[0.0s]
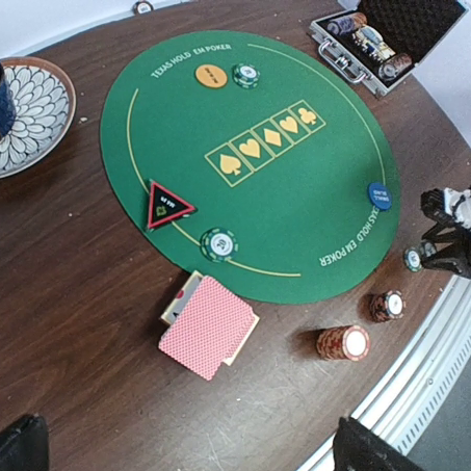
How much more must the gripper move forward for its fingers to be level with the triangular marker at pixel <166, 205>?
I'd say 33.5cm.
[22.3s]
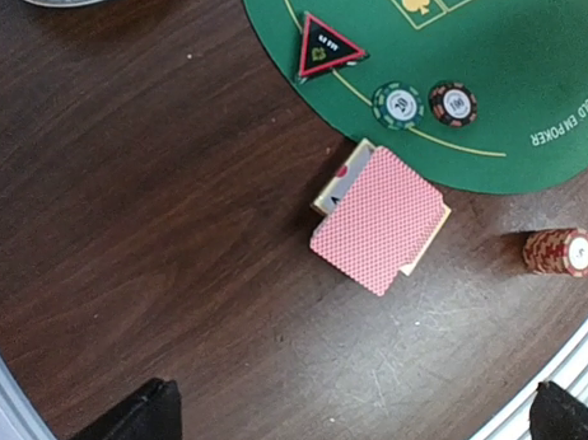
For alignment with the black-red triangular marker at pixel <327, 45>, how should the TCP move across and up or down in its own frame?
Correction is 2.2cm to the left and 5.5cm up.
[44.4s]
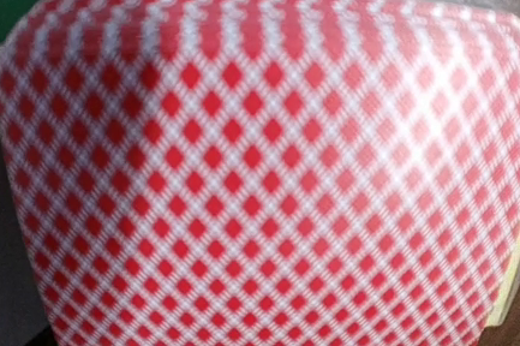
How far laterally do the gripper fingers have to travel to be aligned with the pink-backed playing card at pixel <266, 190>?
0.3cm to the right, roughly.
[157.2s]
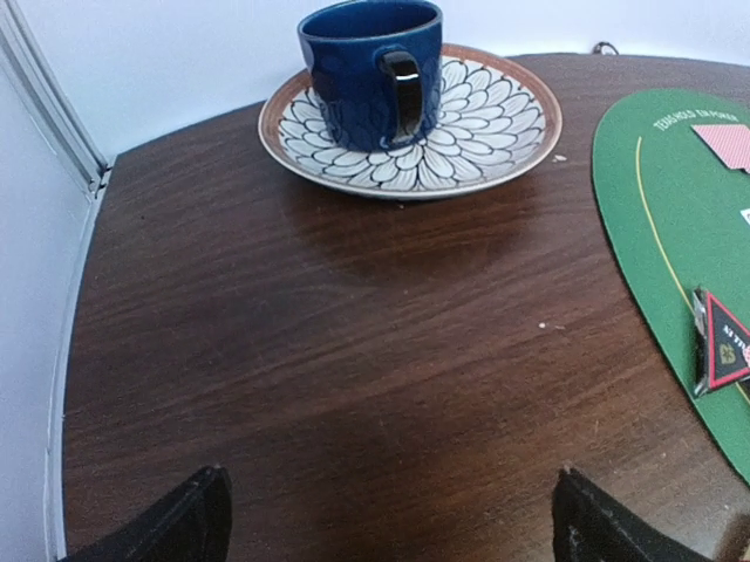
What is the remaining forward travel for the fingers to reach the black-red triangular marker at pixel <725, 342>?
About 7.0cm, forward only.
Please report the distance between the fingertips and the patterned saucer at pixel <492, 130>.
approx 25.1cm
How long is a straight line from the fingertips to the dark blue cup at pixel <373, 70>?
I estimate 20.0cm.
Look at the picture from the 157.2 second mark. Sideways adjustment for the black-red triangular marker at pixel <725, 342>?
Looks like 18.0cm to the right.
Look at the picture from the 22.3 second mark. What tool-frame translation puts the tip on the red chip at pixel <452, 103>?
8.6cm to the right, 0.6cm up and 29.7cm forward.
